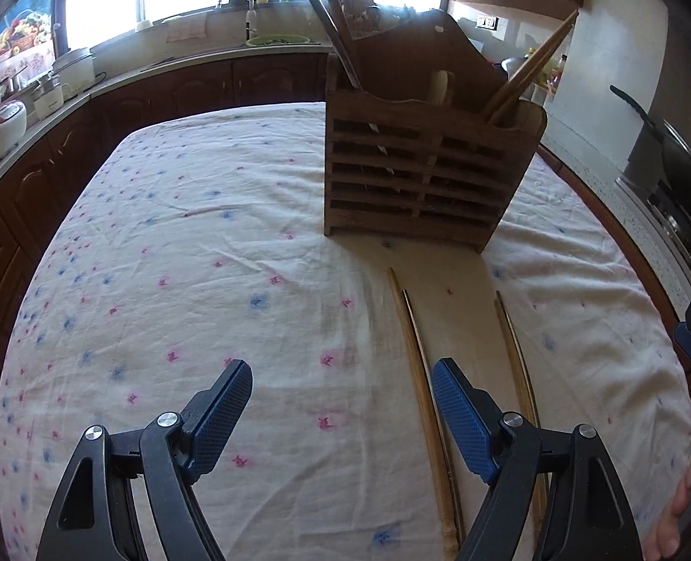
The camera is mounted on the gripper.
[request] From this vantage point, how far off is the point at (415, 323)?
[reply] It's 7.2 in away.
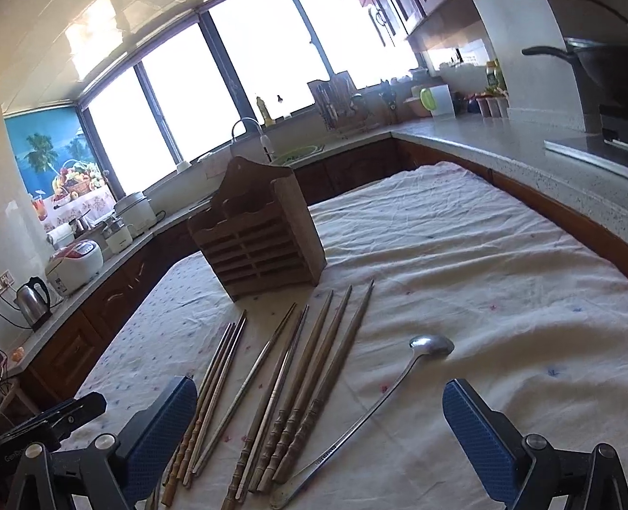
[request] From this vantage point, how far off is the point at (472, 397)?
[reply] It's 3.1 in away.
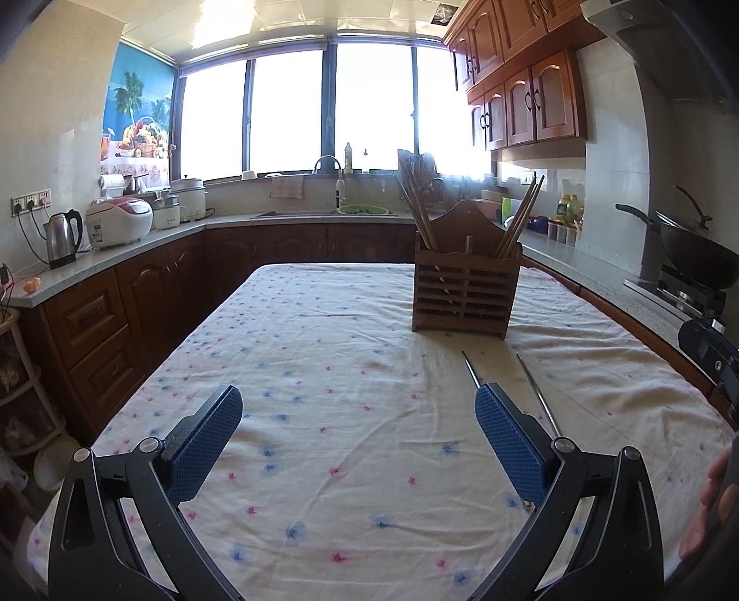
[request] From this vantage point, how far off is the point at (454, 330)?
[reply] It's 15.4 in away.
